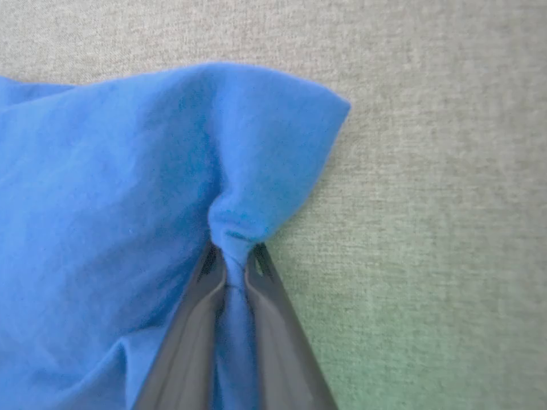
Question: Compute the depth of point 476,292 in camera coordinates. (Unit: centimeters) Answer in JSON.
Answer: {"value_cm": 9.6}

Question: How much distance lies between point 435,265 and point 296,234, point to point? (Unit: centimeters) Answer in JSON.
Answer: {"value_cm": 4.5}

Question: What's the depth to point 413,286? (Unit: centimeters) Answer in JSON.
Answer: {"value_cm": 9.7}

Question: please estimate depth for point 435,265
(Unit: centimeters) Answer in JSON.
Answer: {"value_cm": 9.7}

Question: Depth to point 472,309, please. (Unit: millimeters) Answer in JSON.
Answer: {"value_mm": 95}

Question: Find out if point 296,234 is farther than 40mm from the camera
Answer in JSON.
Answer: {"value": true}

